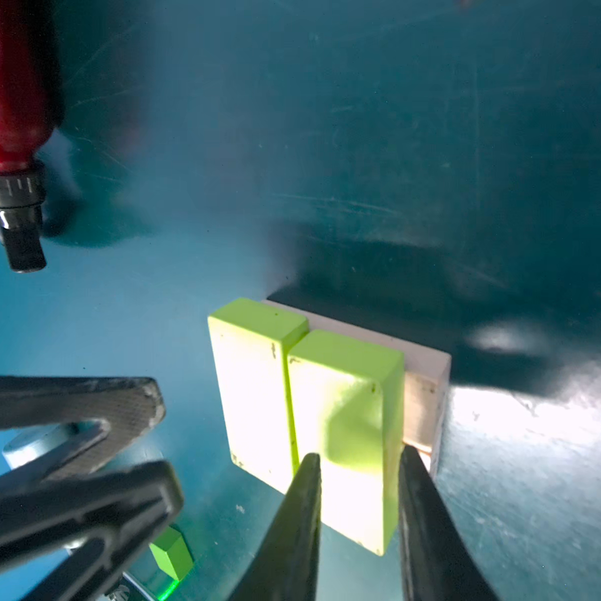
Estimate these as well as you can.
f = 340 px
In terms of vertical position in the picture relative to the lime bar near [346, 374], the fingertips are further down.
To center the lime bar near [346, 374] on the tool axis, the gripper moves 0 cm to the left and 3 cm up.
